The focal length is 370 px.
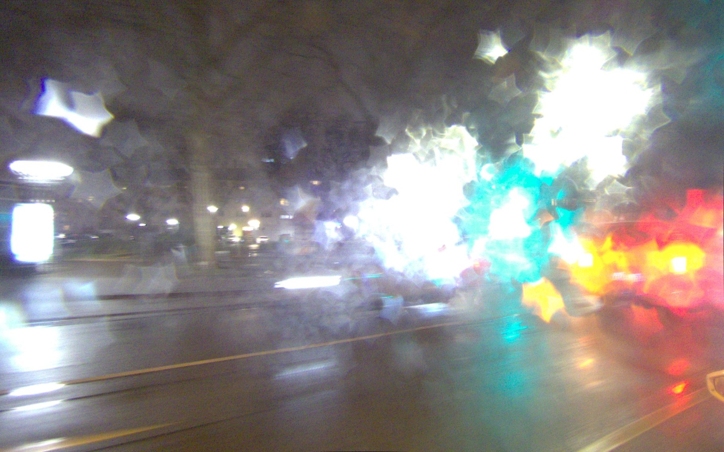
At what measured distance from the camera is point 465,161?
2542 centimetres

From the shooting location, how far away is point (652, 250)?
644 centimetres

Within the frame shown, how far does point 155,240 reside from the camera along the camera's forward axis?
84.4ft

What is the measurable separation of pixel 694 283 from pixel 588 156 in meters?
77.2

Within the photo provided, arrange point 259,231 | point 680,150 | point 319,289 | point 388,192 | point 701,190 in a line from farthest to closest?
point 259,231, point 680,150, point 701,190, point 388,192, point 319,289

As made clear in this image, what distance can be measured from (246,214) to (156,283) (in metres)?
71.0

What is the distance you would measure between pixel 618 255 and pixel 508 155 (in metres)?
9.46

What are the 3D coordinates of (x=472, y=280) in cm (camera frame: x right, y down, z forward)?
(238, 109, 820)

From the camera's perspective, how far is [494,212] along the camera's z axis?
1634 centimetres

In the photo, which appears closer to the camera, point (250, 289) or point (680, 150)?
point (250, 289)

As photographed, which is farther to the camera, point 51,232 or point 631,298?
point 51,232

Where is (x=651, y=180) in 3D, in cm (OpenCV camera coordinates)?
(4568, -743, 5917)

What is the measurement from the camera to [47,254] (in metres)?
13.1

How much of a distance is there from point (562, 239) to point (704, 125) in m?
42.3

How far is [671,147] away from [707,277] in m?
64.2

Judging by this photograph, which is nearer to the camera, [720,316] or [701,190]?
[720,316]

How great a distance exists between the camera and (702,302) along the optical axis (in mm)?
6775

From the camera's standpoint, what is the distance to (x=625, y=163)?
63.3 metres

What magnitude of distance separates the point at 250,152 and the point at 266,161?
1551 mm

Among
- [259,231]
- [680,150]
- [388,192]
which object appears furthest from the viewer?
[259,231]

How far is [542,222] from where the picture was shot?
35.5m

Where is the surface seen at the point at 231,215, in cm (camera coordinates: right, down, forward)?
(-2810, -276, 7836)

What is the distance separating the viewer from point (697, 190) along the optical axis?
141 ft
